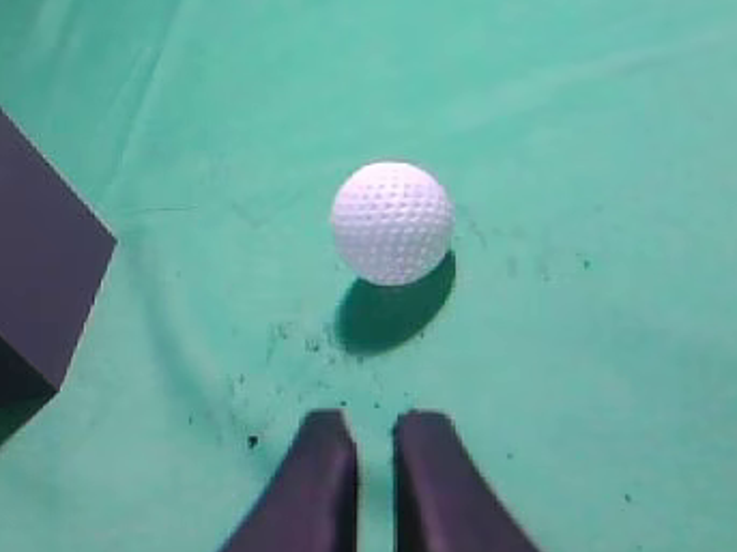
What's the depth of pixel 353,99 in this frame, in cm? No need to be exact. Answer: 41 cm
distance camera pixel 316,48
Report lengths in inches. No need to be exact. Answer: 18 in
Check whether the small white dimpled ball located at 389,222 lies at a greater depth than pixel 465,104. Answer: No
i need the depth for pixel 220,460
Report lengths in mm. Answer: 316 mm
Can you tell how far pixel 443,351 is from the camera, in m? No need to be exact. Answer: 0.30 m
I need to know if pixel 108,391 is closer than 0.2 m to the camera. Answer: No
